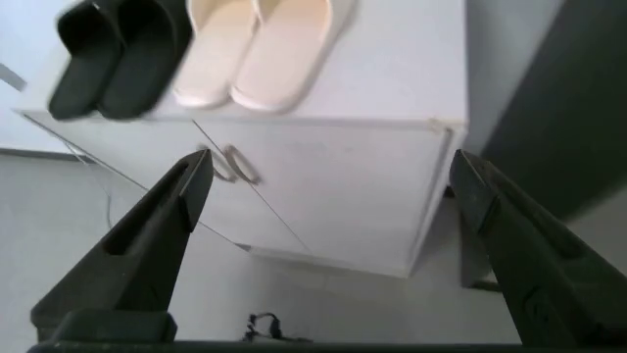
Prompt: What's farther from the viewpoint: the point at column 200, row 333 or the point at column 89, row 27?
Response: point at column 200, row 333

Prompt: Quick one: depth of the point at column 288, row 335, in cm? No need to be exact. Digits only.
Response: 88

Prompt: How far apart are the point at column 89, row 27 and the point at column 165, row 75 in real space, point to point, in cm? No need to be exact. Digits only.
Response: 19

Prompt: Taking depth into account, what's the distance between the point at column 200, row 333 and the point at column 110, row 103, in cm? No need to be exact. Digits only.
Response: 76

Prompt: Camera distance of the point at column 134, row 75, in cm? No need to be exact. Digits only.
Response: 45

Prompt: The point at column 113, row 108 is how far from the camera, in cm? No need to be exact. Digits only.
Response: 43

Prompt: How long would a straight line from the point at column 134, row 75 to the point at column 113, row 108 be, in cm? No need to be exact. Digits only.
Response: 6

